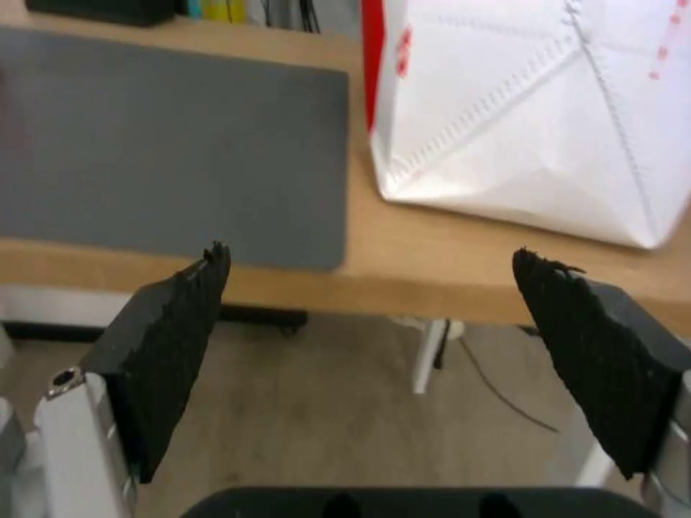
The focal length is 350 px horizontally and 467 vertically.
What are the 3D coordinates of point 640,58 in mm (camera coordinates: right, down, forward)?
(169, -86, 198)

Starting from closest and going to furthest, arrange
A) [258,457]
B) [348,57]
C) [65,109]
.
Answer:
1. [65,109]
2. [348,57]
3. [258,457]

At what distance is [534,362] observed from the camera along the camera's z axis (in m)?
1.280

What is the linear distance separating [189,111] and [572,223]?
347 mm

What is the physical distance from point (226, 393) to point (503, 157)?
0.996 metres

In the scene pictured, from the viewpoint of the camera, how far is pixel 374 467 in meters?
0.942

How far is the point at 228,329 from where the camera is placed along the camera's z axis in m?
1.204

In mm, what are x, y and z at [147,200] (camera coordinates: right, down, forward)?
(-135, -30, 238)

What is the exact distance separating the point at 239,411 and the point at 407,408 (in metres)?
0.503

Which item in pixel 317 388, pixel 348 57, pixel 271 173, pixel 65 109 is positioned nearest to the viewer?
pixel 271 173

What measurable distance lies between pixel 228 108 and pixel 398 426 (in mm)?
875

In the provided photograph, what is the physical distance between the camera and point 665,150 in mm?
212

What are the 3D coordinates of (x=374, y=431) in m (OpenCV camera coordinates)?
(0.086, 0.376, 1.016)

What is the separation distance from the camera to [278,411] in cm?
101.9

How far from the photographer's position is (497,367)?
1244mm

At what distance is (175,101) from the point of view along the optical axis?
36.9 centimetres

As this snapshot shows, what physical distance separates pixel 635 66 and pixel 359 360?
1053 millimetres

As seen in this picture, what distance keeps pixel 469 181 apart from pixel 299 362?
98.2 centimetres

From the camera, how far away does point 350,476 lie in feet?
3.031

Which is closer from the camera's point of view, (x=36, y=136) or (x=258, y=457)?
(x=36, y=136)

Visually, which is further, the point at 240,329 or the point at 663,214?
the point at 240,329

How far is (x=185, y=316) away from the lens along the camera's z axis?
93 millimetres

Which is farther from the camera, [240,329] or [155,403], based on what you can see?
[240,329]
